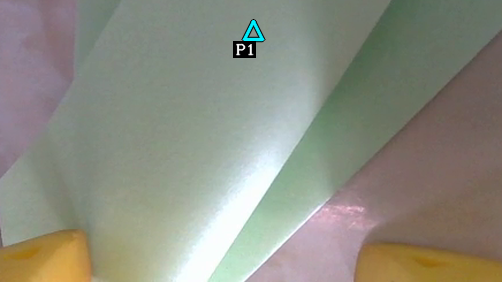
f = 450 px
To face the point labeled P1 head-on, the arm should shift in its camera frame up.
